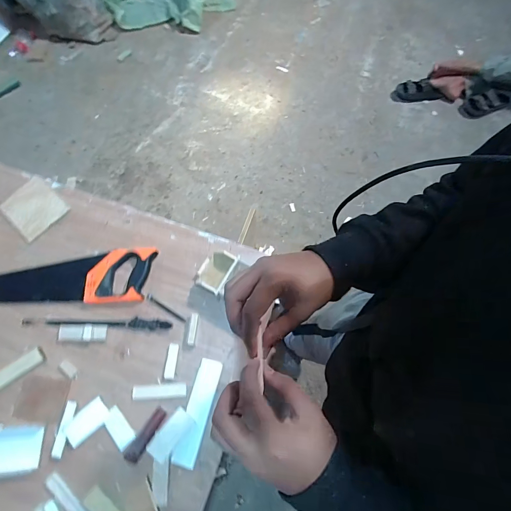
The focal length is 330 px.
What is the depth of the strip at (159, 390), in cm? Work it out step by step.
Edge pixels: (131, 394), (186, 389)
True span across the line of sight ≈ 10.7 cm
Apparent span = √((186 - 131)² + (394 - 389)²) = 55 px
Distance from the camera = focal length · true span / apparent span = 330 · 10.7 / 55 = 64.2 cm
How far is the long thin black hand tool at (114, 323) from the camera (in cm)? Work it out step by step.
Edge pixels: (23, 319), (173, 326)
True span across the line of sight ≈ 31.2 cm
Apparent span = √((173 - 23)² + (326 - 319)²) = 150 px
Distance from the camera = focal length · true span / apparent span = 330 · 31.2 / 150 = 68.6 cm
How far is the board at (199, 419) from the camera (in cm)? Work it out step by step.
Edge pixels: (214, 360), (180, 467)
True span across the line of sight ≈ 21.5 cm
Apparent span = √((214 - 180)² + (467 - 360)²) = 112 px
Distance from the camera = focal length · true span / apparent span = 330 · 21.5 / 112 = 63.3 cm
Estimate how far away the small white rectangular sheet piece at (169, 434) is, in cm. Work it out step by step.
Edge pixels: (187, 413), (153, 458)
True span across the line of sight ≈ 10.5 cm
Apparent span = √((187 - 153)² + (458 - 413)²) = 56 px
Distance from the camera = focal length · true span / apparent span = 330 · 10.5 / 56 = 61.9 cm
